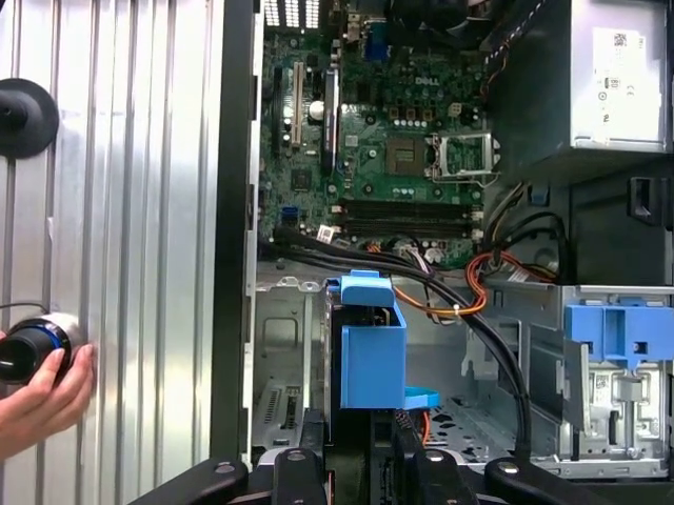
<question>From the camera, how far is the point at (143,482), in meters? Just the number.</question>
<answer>0.435</answer>
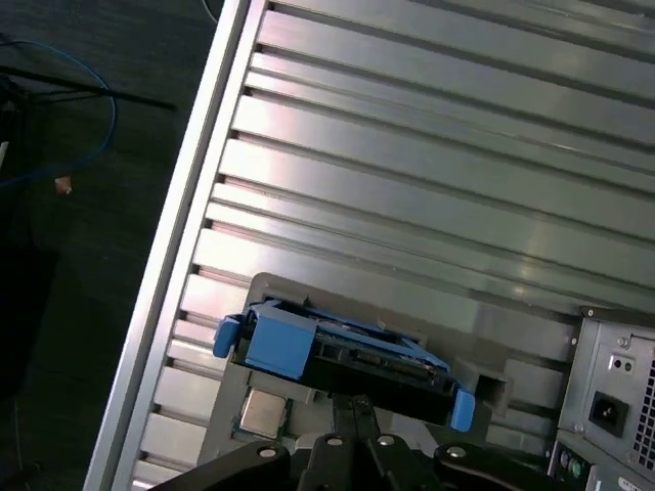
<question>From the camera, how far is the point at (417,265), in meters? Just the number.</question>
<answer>0.337</answer>
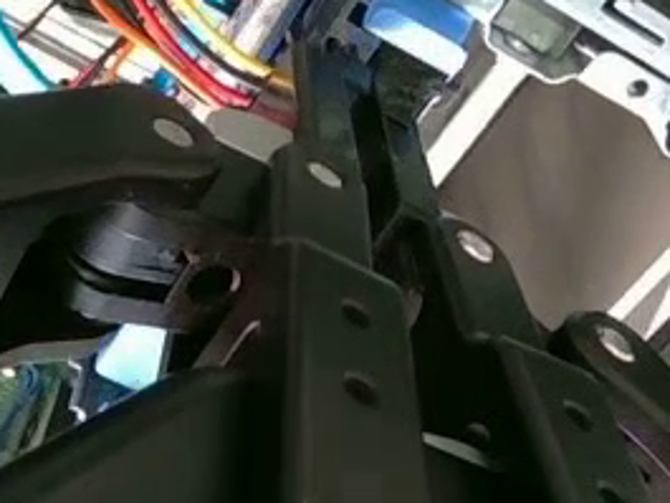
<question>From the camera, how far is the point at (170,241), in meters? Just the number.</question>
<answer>0.113</answer>
